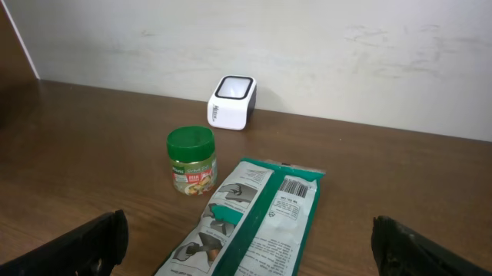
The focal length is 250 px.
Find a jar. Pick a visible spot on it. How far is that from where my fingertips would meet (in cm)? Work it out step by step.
Where the fingertips would meet: at (243, 228), depth ≈ 9.5 cm
Jar: at (190, 140), depth ≈ 33.8 cm
Forward = object depth - fingertip depth = 33.8 - 9.5 = 24.3 cm
Right of the fingertips ≈ -7.2 cm
Down from the fingertips ≈ -3.0 cm
Straight-line distance = sqrt(forward^2 + right^2 + down^2) = sqrt(24.3^2 + (-7.2)^2 + (-3.0)^2) = 25.5 cm
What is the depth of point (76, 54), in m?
0.803
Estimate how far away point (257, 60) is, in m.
0.605
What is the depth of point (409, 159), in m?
0.452
